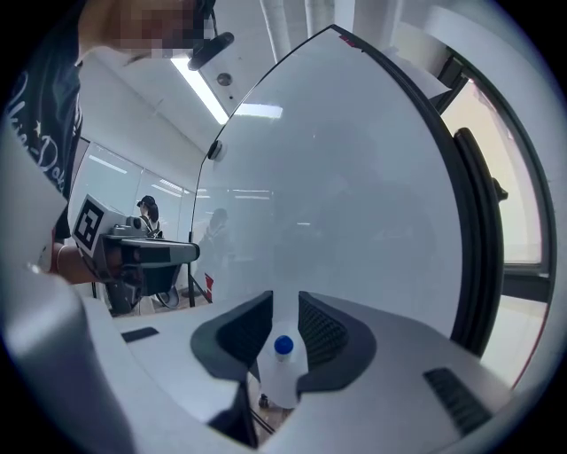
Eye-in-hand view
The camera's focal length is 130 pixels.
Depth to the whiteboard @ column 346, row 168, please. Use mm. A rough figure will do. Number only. 145
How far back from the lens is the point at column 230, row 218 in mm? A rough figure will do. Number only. 356
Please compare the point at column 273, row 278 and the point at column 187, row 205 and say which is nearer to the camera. point at column 273, row 278
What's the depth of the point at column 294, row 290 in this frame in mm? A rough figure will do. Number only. 182
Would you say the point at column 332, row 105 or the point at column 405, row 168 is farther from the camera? point at column 332, row 105
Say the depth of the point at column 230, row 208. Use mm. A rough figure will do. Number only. 366
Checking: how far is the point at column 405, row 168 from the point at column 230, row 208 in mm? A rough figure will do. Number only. 382
